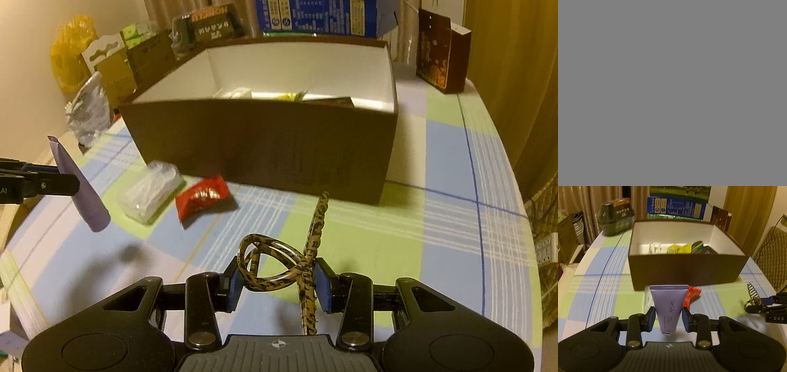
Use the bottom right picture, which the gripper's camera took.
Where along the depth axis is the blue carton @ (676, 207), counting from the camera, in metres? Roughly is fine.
It's 0.50 metres away.

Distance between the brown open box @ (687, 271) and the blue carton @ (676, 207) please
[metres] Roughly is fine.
It's about 0.37 metres.

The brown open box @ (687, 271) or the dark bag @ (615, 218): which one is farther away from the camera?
The dark bag is more distant.

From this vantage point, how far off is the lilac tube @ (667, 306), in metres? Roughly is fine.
It's 0.13 metres away.

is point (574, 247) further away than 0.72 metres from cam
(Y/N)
Y

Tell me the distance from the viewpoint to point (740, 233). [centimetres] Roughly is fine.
About 81 centimetres from the camera.

